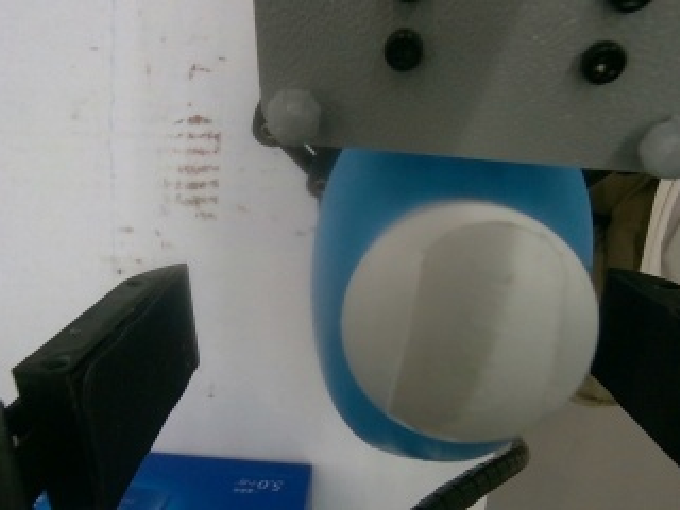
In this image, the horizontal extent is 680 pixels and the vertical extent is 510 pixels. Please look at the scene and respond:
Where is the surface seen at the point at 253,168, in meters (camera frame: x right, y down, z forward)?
(-0.060, -0.060, 0.324)

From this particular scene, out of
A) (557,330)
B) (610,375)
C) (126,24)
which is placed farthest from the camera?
(126,24)

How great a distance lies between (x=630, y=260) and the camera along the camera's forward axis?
16.36 inches

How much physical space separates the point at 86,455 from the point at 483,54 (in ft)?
0.258

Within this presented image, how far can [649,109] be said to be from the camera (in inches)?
2.55

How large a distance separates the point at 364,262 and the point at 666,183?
0.407 m

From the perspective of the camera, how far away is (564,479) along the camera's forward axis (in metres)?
1.047

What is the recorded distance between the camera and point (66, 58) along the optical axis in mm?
318

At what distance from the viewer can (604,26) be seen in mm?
60

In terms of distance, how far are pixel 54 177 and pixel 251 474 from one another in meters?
0.260

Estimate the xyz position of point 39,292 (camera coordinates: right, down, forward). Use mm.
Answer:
(-225, 28, 347)

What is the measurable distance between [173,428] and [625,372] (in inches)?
13.59

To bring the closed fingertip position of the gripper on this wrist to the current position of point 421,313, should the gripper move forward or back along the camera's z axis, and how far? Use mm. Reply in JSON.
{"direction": "back", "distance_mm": 48}

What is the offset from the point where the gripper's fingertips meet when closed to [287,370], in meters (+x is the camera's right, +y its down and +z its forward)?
(-0.050, 0.079, 0.234)

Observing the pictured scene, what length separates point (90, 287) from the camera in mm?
344

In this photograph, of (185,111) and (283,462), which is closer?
(185,111)

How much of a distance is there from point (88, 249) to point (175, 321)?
29.3 cm

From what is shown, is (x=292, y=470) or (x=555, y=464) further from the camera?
(x=555, y=464)

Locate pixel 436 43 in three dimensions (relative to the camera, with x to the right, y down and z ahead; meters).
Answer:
(0.014, -0.030, 0.064)

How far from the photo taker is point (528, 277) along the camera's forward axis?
0.206ft

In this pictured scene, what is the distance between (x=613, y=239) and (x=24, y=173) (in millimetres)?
501

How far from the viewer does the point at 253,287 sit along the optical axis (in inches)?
13.30

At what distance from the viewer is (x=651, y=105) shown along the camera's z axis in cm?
6.4

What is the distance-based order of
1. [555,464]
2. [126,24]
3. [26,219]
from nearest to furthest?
[126,24], [26,219], [555,464]

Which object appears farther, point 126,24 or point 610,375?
point 126,24

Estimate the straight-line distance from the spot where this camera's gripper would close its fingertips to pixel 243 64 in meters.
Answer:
0.254

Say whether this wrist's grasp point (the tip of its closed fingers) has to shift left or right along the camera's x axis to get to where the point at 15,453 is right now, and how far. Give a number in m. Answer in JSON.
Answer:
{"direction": "left", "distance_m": 0.050}
